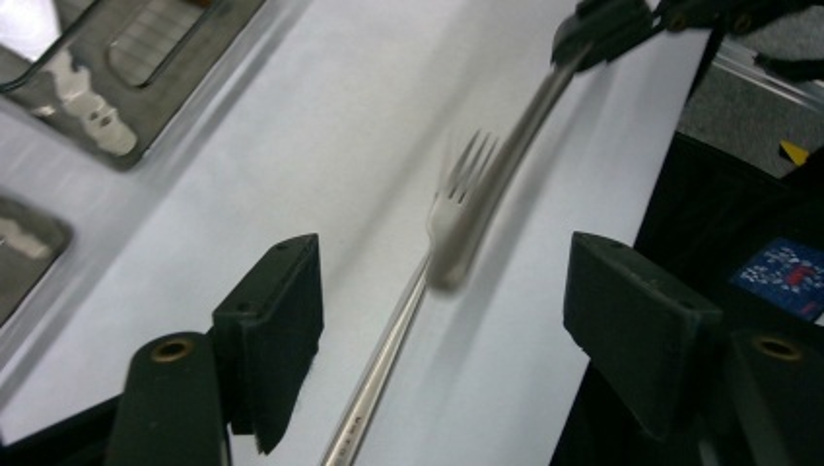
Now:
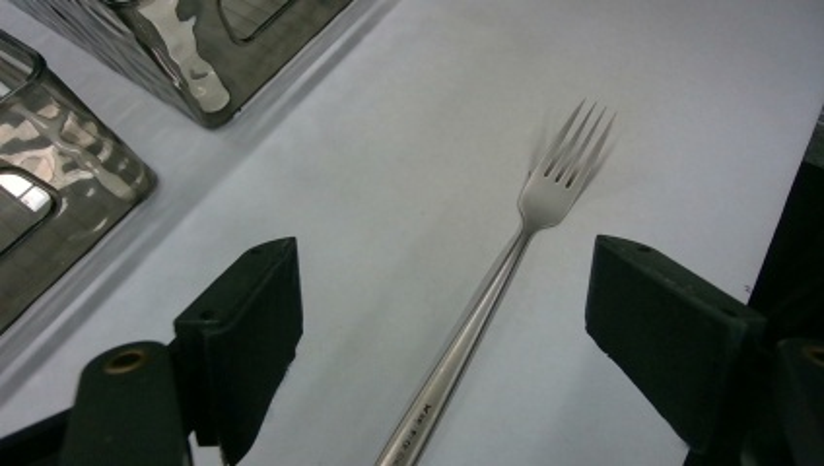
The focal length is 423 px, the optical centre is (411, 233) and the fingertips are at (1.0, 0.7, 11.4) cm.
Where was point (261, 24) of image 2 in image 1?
[156, 66]
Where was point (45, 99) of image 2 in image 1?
out of view
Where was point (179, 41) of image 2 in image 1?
[75, 92]
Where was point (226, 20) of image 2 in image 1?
[117, 72]
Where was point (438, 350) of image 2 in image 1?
[364, 368]
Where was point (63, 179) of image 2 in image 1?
out of view
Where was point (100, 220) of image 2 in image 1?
[18, 282]
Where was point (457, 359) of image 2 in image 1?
[379, 375]
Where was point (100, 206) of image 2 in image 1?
[15, 269]
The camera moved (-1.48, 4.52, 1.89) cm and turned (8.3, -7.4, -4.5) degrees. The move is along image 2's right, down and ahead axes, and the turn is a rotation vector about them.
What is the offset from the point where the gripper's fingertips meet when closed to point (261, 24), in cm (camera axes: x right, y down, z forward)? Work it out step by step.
Match in image 1: (156, 66)
Lens distortion: small
Corrected for the turn = (156, 66) rotated by (-8.3, 7.4, 4.5) degrees = (245, 126)
Parallax in y = 126 - 24 = 102 px
Pixels from centre = 126 - 233 = -107 px
Depth = (focal length × move down - pixels from centre × move ahead) / parallax = (423 × 4.52 - (-107) × 1.89) / 102 = (1911.96 - (-202.23)) / 102 = 2114.19 / 102 = 20.7 cm
Right of the camera = (x - centre x) × depth / focal length = (261 - 411) × 20.7 / 423 = -7.3 cm
Down from the camera = (y - centre y) × depth / focal length = (24 - 233) × 20.7 / 423 = -10.2 cm
Offset = (right, down, depth) - fingertips = (-7.3, -10.2, 20.7) - (1.0, 0.7, 11.4) = (-8.3, -10.9, 9.3) cm
Is that point where the fingertips would close? no
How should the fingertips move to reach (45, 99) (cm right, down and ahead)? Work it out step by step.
Match in image 1: out of view, so can't triangulate
Depth ≈ 14.7 cm
Right of the camera ≈ -12.9 cm
Down from the camera ≈ -4.7 cm
Offset = (right, down, depth) - fingertips = (-12.9, -4.7, 14.7) - (1.0, 0.7, 11.4) = (-13.9, -5.4, 3.3) cm
Is that point where the fingertips would close? no
